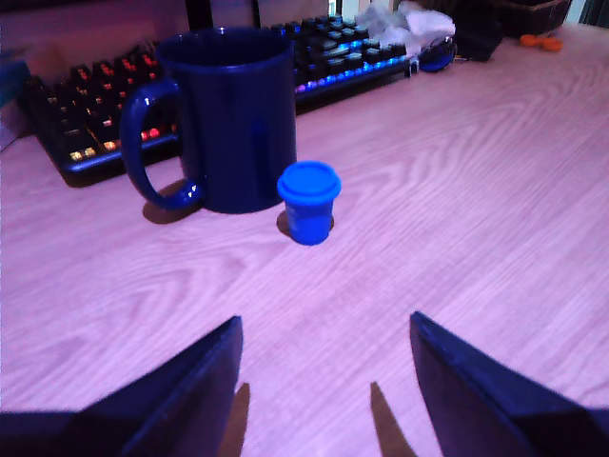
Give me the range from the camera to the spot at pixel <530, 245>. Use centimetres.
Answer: 26.0 cm
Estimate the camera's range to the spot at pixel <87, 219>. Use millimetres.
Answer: 283 mm
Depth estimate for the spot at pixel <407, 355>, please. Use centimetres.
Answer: 20.1 cm
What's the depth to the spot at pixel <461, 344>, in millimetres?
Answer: 104 mm
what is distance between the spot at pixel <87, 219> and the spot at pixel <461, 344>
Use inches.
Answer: 10.1 in
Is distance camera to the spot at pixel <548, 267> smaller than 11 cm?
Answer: no
